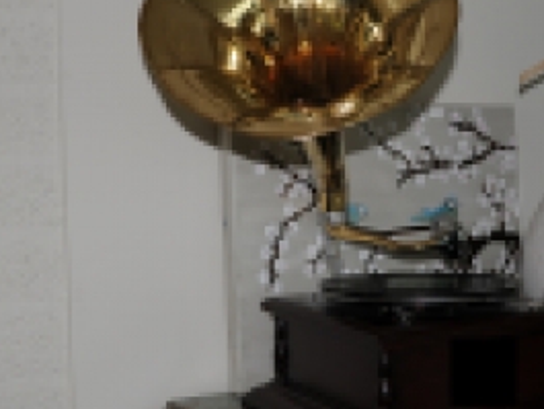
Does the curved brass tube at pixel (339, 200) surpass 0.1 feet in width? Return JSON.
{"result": true}
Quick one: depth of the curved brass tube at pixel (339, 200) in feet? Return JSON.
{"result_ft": 6.0}
